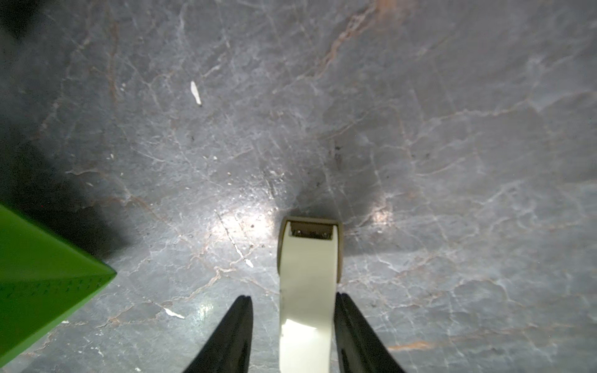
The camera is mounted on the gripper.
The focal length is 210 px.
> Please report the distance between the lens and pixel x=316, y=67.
It's about 8.2 cm away.
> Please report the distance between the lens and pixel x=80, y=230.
It's about 14.0 cm away.
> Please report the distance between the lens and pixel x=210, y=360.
It's about 6.0 cm away.
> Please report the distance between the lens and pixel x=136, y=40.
It's about 8.9 cm away.
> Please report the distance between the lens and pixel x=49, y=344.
It's about 21.1 cm away.
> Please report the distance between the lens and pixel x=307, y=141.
It's about 9.3 cm away.
